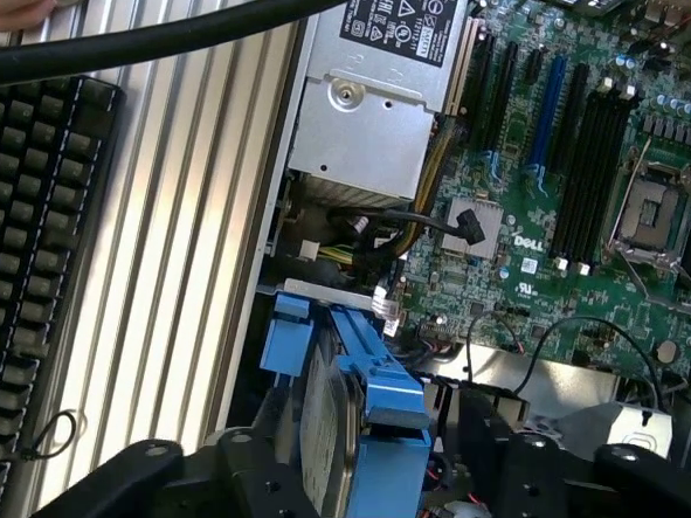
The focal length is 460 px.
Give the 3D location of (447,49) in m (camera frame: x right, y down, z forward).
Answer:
(0.048, -0.099, 0.221)

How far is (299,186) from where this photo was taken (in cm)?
24.6

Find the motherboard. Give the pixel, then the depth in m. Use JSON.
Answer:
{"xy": [574, 161], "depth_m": 0.390}

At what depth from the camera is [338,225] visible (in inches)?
14.11

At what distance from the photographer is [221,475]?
0.092 m

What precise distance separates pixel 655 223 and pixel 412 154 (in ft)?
0.988

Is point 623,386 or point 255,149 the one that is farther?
point 623,386

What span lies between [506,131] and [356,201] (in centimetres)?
18.1

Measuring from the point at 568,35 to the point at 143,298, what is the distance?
414 mm

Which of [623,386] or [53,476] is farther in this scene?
[623,386]

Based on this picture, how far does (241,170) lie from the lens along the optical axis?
0.376 m

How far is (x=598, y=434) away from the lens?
33.0cm

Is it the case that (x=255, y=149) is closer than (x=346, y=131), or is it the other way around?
(x=346, y=131)

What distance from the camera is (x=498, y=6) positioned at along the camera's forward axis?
14.85 inches

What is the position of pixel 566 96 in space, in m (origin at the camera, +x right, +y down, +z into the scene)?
(0.184, -0.135, 0.386)

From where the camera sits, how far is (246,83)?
1.229ft

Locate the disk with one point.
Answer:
[352,420]

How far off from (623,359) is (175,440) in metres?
0.397

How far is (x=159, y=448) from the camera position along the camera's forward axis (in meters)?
0.095
